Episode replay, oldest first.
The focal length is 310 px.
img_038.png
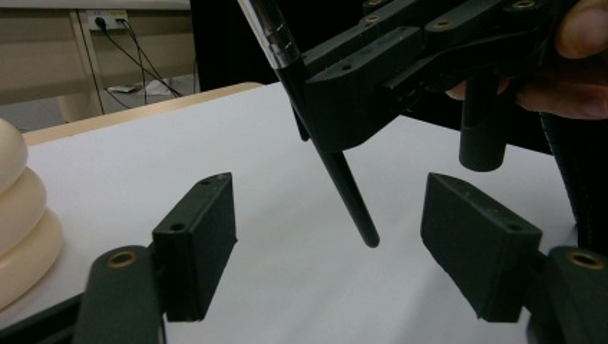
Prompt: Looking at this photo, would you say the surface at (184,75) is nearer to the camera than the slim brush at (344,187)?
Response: no

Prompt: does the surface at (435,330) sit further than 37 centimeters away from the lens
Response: no

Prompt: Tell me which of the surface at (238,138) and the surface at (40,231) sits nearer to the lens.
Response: the surface at (40,231)

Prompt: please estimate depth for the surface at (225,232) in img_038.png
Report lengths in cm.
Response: about 9.4 centimeters

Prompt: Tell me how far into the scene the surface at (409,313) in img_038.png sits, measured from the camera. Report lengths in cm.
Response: about 20.7 centimeters

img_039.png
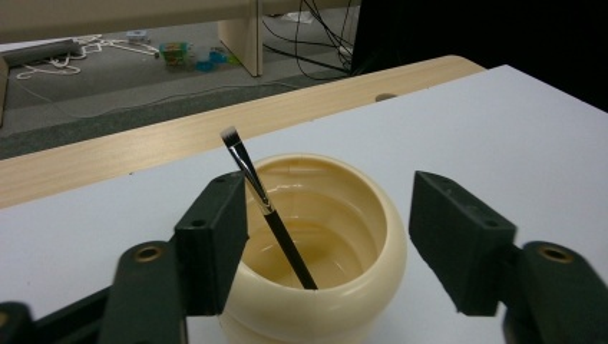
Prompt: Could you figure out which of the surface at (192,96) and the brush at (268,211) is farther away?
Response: the surface at (192,96)

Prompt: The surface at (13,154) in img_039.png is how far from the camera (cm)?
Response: about 123.3 centimeters

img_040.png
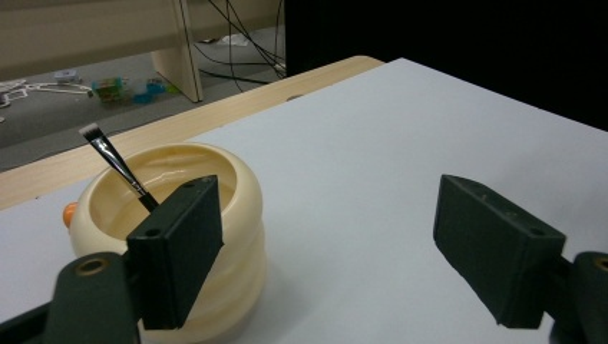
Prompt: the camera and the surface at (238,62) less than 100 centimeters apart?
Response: no

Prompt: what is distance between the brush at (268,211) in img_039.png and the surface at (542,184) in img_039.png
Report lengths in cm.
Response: about 31.8 centimeters

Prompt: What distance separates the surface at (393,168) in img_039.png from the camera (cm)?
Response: about 32.6 centimeters

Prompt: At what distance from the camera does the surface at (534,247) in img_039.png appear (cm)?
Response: about 6.7 centimeters

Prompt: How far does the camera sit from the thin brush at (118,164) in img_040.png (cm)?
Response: about 17.9 centimeters

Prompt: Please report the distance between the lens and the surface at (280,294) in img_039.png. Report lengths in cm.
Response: about 12.3 centimeters

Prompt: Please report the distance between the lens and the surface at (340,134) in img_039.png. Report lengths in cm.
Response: about 36.1 centimeters

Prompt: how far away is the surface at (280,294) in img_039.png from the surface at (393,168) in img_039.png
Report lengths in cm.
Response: about 23.5 centimeters

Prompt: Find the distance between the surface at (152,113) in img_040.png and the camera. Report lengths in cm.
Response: about 171.2 centimeters

